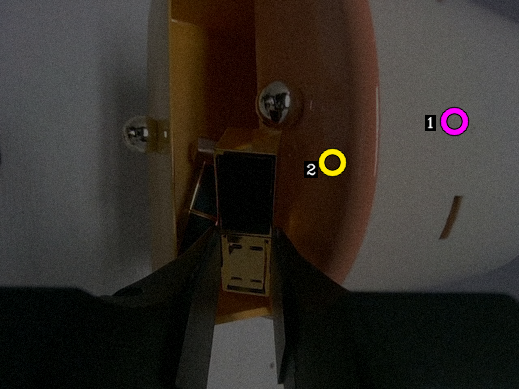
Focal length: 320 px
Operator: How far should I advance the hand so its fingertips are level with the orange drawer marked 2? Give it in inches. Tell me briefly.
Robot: Approx. 0.5in.
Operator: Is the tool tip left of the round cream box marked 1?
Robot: Yep.
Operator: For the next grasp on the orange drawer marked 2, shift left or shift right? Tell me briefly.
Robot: right
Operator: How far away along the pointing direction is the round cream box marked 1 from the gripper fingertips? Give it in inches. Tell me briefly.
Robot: 1.3in from the fingertips.
